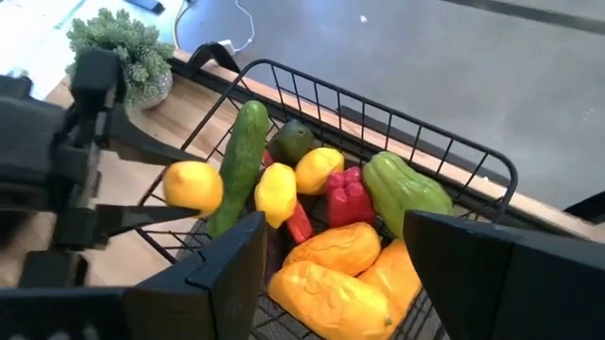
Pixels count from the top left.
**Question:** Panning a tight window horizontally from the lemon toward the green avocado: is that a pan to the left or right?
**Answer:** right

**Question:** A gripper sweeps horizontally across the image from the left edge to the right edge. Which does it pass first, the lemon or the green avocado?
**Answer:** the lemon

